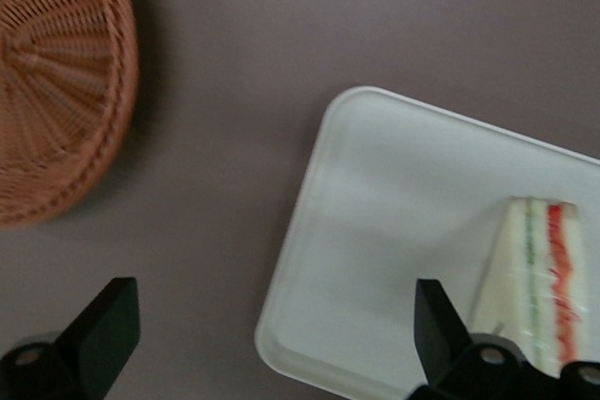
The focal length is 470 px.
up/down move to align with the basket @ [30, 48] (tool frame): 8.5 cm up.
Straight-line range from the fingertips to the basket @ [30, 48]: 33.6 cm.
